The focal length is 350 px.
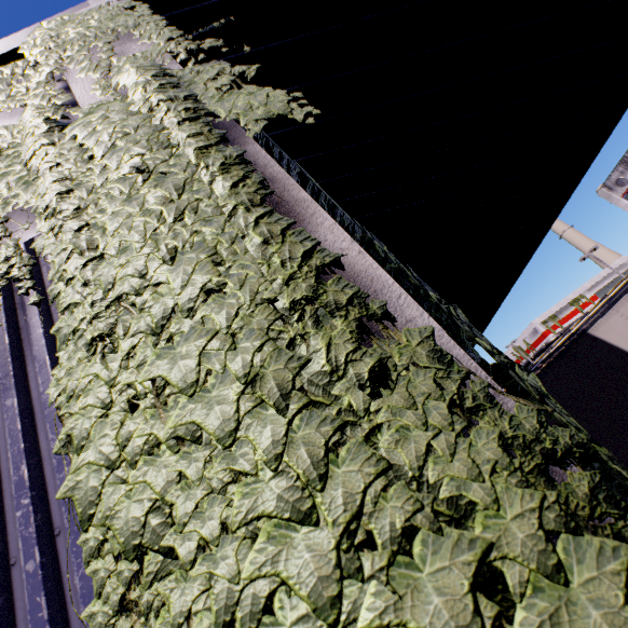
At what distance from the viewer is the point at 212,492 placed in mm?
900

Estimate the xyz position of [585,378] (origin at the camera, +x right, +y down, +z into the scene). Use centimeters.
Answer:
(678, 161, 880)

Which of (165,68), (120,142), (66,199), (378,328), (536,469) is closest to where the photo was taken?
(536,469)

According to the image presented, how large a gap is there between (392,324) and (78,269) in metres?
1.45

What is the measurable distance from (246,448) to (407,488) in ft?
1.37

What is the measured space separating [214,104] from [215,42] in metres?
0.83

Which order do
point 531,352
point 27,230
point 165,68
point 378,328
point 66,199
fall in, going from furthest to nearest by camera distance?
point 531,352, point 165,68, point 27,230, point 66,199, point 378,328

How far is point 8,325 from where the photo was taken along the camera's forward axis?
167 cm

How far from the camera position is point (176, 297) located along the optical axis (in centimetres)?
120

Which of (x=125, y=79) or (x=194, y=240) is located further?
(x=125, y=79)

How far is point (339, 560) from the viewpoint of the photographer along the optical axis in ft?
2.42

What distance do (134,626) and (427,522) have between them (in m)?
0.81

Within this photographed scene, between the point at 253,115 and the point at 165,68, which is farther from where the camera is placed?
the point at 165,68

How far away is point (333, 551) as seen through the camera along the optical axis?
2.46ft

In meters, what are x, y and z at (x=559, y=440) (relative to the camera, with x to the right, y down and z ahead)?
(0.62, 0.32, 0.89)

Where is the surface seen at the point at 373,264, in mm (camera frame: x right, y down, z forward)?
(220, -181, 1279)

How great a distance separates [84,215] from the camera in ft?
5.92

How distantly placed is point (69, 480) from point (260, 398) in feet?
2.44

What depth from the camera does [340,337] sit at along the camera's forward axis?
40.6 inches

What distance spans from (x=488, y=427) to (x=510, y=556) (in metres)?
0.29

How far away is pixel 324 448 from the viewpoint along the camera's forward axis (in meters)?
0.87

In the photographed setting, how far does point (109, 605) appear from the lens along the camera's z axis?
3.04ft

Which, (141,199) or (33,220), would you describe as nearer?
(141,199)
